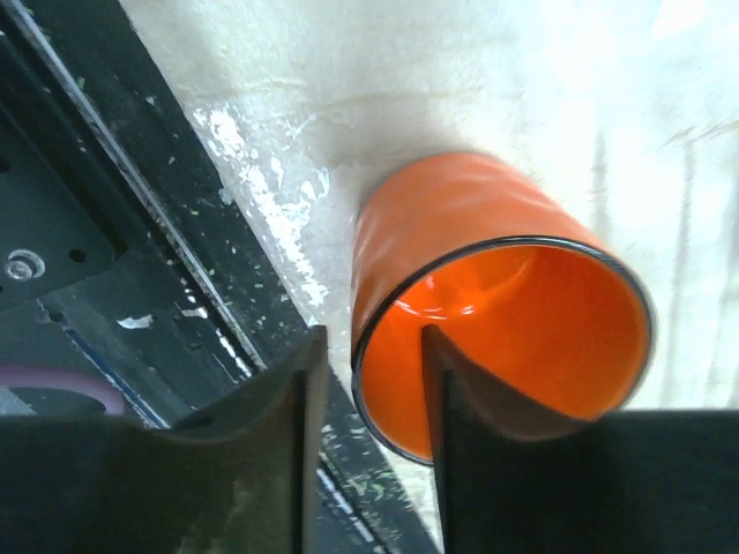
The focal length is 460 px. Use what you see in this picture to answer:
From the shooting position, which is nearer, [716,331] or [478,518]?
[478,518]

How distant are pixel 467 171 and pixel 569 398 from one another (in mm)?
86

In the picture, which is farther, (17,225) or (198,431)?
(17,225)

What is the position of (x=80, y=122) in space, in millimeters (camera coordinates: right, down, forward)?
(-112, -60, 168)

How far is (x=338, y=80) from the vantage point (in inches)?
6.48

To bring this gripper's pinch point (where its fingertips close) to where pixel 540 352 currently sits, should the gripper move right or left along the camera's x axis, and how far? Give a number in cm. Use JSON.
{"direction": "right", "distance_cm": 6.4}

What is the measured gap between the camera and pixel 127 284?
20.0 cm

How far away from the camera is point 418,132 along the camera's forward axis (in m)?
0.18

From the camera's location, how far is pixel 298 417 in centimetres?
9.3

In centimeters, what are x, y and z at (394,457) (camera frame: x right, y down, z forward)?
(1.1, 11.0, 28.5)

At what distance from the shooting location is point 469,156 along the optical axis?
179mm

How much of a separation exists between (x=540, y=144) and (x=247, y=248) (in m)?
0.13

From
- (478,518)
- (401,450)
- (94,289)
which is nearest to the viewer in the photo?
(478,518)

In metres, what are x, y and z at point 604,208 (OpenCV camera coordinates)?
(0.100, -0.033, 0.199)

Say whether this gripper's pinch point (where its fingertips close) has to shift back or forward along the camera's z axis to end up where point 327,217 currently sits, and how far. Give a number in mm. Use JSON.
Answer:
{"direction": "forward", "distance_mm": 44}

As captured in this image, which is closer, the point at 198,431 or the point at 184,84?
the point at 198,431

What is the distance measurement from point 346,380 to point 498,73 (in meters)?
0.17

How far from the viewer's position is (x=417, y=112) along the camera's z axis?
17.2cm

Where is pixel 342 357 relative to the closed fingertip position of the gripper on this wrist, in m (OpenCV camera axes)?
(-0.017, 0.023, 0.087)

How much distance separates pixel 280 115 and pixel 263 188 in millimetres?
30

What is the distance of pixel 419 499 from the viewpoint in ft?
1.02

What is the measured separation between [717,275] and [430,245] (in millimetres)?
189

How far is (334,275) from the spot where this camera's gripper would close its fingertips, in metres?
0.07

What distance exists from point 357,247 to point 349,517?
223 mm

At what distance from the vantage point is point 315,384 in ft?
0.39

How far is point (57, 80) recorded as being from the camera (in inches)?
6.36

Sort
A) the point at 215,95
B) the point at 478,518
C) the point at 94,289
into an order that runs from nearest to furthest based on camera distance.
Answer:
the point at 478,518, the point at 215,95, the point at 94,289
